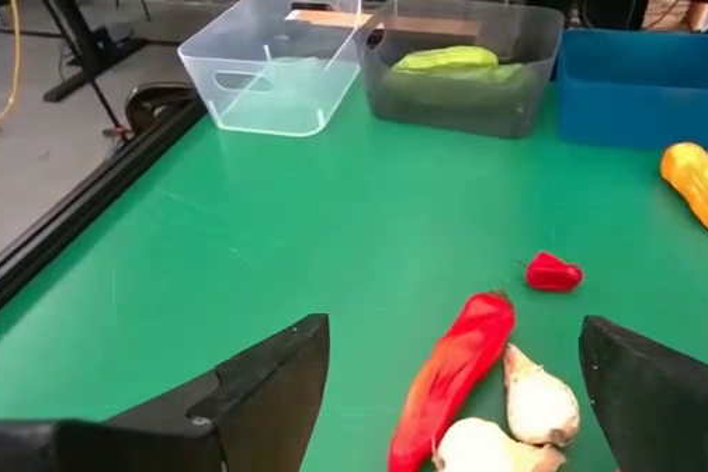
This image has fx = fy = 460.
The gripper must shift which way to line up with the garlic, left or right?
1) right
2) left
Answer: 1) right
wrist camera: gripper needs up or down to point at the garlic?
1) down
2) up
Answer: 1) down
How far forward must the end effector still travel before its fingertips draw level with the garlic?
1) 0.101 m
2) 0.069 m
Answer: 1) 0.101 m
